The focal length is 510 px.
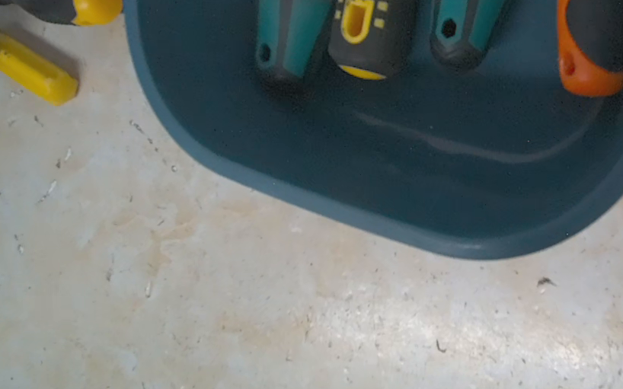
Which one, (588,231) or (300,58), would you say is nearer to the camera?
(588,231)

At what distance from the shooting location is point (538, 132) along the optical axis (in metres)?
0.167

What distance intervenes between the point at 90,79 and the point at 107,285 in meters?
0.098

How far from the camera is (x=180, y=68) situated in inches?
7.28

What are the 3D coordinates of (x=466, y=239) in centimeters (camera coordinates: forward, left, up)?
(12.8, -4.0, -1.1)

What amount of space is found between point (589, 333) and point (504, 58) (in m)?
0.100

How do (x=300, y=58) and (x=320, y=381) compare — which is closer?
(x=300, y=58)

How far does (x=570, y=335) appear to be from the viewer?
0.180 m

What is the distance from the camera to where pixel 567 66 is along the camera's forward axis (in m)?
0.144

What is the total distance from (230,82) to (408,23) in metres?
0.067

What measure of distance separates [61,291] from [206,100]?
0.187 metres

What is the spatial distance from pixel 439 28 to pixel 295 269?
0.126 metres

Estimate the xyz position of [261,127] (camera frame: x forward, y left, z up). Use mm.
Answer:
(190, 15, 22)

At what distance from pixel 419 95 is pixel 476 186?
44mm

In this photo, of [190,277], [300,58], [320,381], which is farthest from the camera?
[190,277]

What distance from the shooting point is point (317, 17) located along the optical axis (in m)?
0.185

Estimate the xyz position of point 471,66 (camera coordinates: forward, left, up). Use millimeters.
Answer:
(163, -54, 40)

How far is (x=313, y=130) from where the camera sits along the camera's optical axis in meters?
0.199

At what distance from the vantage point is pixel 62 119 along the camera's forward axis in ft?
1.018

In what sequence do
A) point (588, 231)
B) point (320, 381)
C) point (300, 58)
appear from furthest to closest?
point (320, 381)
point (300, 58)
point (588, 231)

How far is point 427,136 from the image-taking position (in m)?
0.191

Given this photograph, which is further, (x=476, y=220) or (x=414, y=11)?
(x=414, y=11)

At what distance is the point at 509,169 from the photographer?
0.170m
